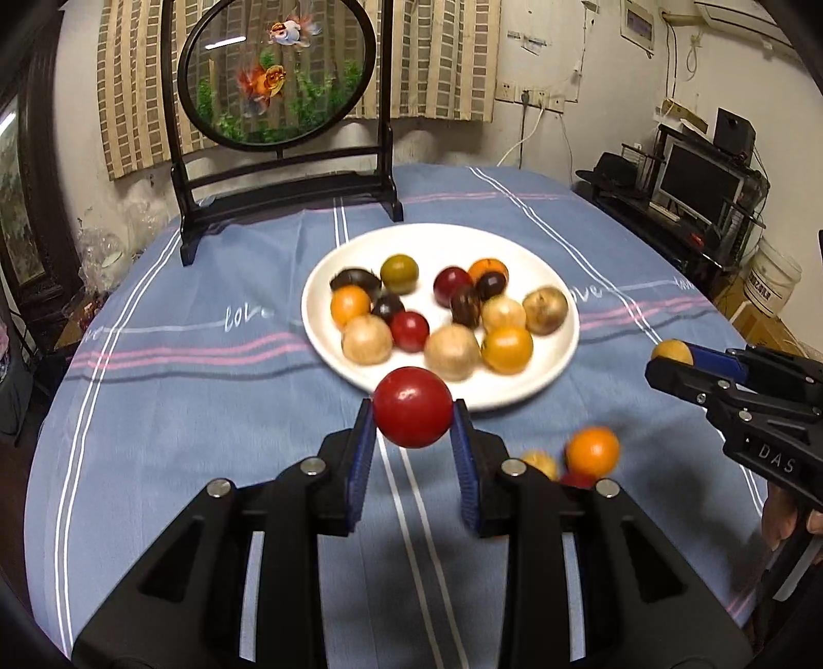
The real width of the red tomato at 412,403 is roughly 28 mm.
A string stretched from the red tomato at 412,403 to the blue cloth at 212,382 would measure 213 mm.
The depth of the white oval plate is 369 mm.
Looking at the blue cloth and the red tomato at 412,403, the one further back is the blue cloth.
